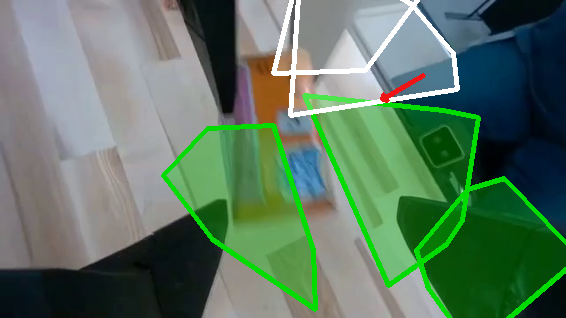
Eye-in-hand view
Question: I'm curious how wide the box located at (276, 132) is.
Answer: 34 millimeters.

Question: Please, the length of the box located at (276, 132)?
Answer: 65 millimeters.

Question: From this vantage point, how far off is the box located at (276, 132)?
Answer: 109 millimeters.

